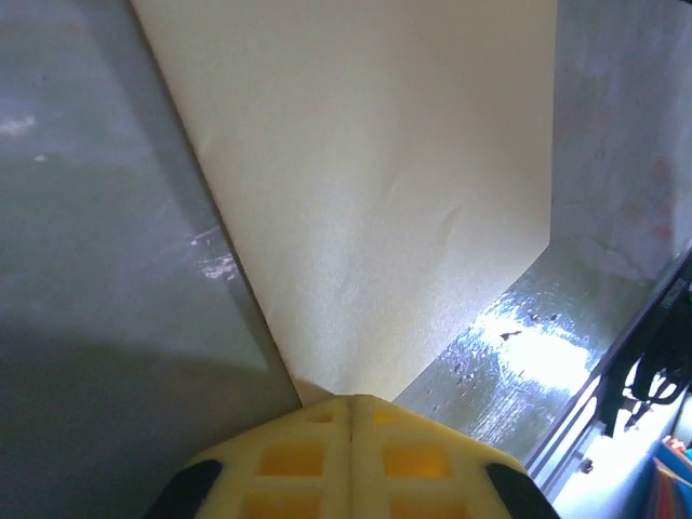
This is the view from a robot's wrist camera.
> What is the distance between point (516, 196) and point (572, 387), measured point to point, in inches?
5.9
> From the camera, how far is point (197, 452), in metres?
0.070
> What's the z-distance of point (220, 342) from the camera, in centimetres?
6.6
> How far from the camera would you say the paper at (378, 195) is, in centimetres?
8.1
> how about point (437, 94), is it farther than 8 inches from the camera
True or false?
False
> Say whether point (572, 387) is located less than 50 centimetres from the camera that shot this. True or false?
True
